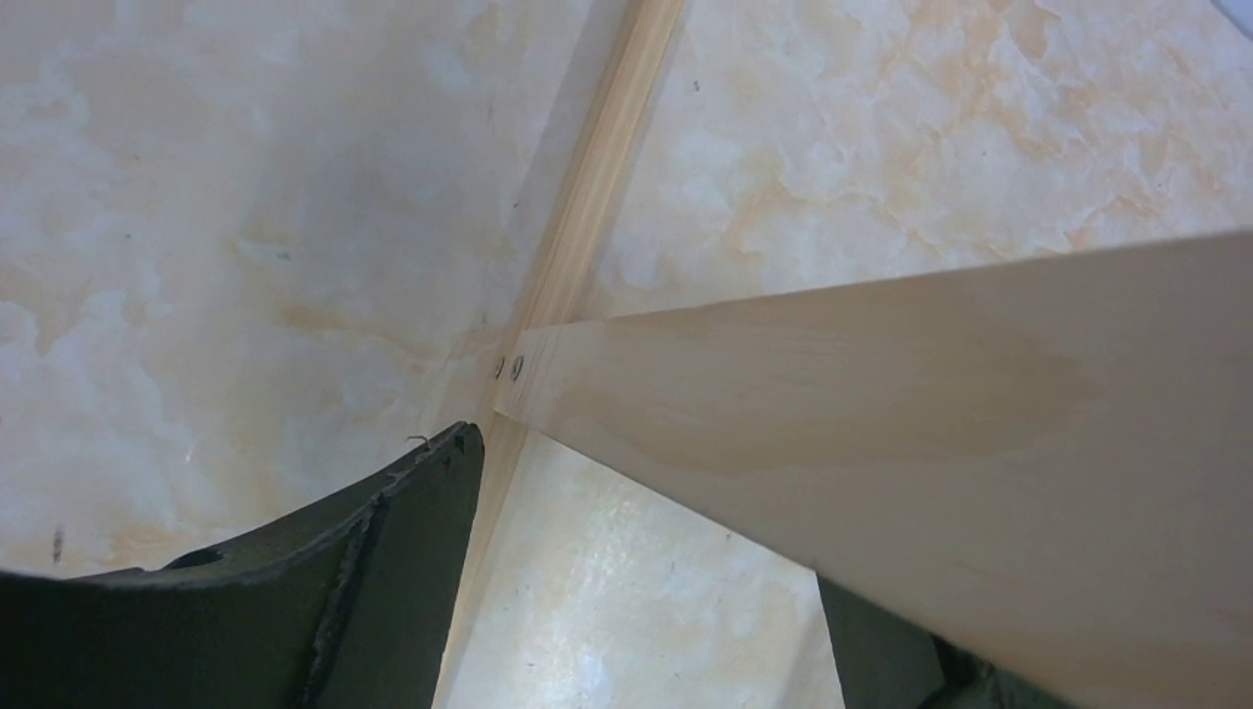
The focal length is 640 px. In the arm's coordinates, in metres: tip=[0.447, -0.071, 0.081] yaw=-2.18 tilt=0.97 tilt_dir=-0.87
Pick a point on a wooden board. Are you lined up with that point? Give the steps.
Wooden board: at (554, 287)
Going straight down, the gripper lands at: (569, 422)
Gap right in the picture: about -0.006 m
Gap up in the picture: about 0.043 m
Picture right, in the arm's axes = (cos(yaw), sin(yaw)) = (cos(-2.18), sin(-2.18)) = (-0.572, -0.820)
Picture up, in the arm's axes = (-sin(yaw), cos(yaw)) = (0.820, -0.572)
Move = gap right * picture right + gap up * picture up = -0.006 * (-0.572, -0.820) + 0.043 * (0.820, -0.572) = (0.039, -0.020) m
Goal = tip + move = (0.447, -0.071) + (0.039, -0.020) = (0.486, -0.091) m
Distance to move = sqrt(0.039^2 + (-0.020)^2) = 0.044 m
Lined up (within 0.02 m)? 0.044 >= 0.02, so no
